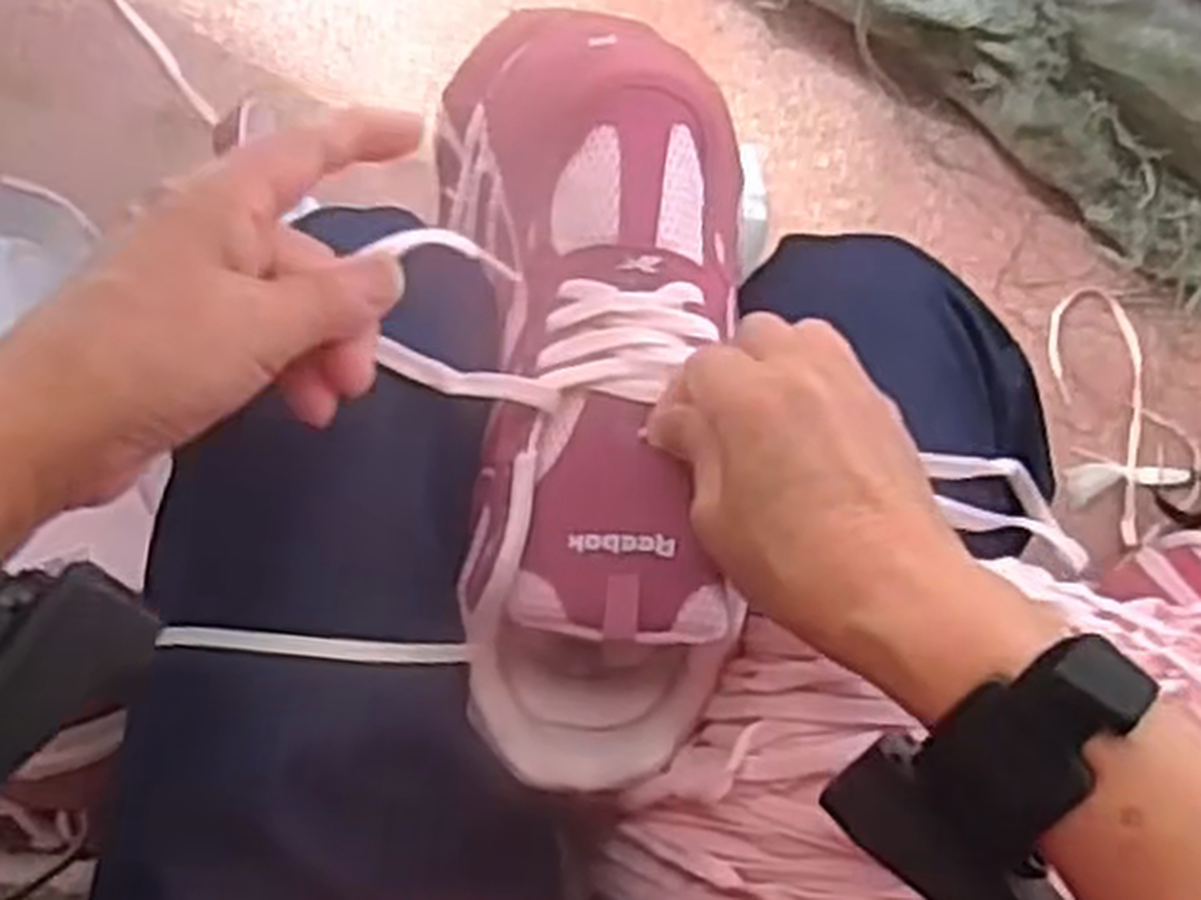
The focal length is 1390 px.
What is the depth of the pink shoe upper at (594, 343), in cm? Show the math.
Opposite edges: (589, 10), (589, 796)
Real span ≈ 27.6 cm
Span in the image = 796 - 10 = 786 px
Depth = focal length × real span / span in the image = 1390 × 27.6 / 786 = 48.8 cm
